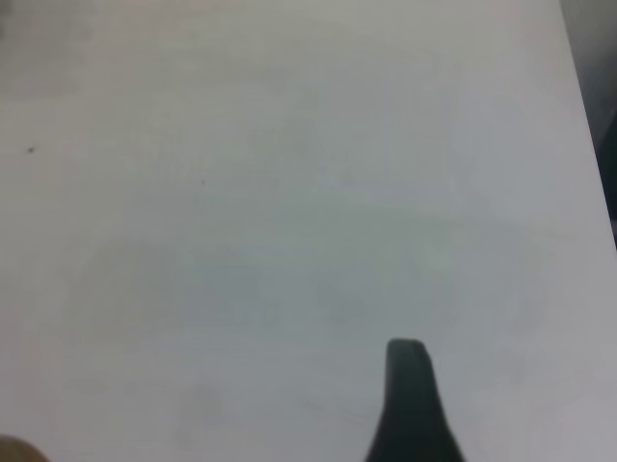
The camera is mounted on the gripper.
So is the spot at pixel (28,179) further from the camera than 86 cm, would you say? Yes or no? no
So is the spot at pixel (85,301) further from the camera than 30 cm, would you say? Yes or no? yes
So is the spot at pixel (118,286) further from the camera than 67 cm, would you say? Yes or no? no
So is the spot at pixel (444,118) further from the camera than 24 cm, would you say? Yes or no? yes
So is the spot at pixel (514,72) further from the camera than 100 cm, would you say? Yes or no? no
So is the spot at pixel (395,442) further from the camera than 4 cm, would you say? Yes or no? yes
